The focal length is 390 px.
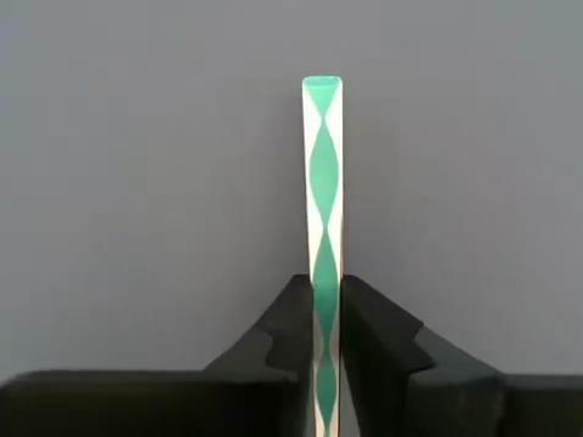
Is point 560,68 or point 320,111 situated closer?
point 320,111

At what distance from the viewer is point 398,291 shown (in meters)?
0.106

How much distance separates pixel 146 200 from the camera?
0.345 ft

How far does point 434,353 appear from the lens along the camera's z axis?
0.208 ft

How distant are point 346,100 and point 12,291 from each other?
0.340 feet

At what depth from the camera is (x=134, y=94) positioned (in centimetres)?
10.7

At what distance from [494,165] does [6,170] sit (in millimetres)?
133

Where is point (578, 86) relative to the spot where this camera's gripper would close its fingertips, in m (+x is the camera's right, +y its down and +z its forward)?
(0.072, -0.057, 0.001)

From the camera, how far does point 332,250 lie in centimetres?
9.2

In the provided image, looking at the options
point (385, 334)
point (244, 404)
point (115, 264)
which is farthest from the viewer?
point (115, 264)

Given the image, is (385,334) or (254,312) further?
(254,312)

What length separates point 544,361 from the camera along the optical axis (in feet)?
0.348

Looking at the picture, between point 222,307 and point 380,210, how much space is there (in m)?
0.050

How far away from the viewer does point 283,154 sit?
10.7cm

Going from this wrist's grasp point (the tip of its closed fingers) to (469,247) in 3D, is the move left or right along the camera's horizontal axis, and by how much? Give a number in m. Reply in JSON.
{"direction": "right", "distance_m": 0.040}

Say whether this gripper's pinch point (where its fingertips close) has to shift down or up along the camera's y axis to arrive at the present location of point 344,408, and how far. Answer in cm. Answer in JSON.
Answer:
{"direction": "down", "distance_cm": 3.1}

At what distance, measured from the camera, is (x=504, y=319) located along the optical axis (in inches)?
4.19

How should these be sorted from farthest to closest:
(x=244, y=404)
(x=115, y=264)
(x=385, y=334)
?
(x=115, y=264) → (x=385, y=334) → (x=244, y=404)

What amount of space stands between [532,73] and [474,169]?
32 millimetres

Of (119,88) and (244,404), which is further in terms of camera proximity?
(119,88)

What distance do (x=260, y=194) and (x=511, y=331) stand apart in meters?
0.078

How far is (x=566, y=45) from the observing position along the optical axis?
0.111 meters

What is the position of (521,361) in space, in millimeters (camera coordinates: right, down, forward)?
(62, 39, 106)

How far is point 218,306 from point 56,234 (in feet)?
0.156

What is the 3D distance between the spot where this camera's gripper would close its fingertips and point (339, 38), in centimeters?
7.0

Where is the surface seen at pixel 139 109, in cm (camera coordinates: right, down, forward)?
(-4.2, -3.0, 10.7)

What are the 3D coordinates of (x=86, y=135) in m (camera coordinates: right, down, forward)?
(-0.056, -0.023, 0.106)
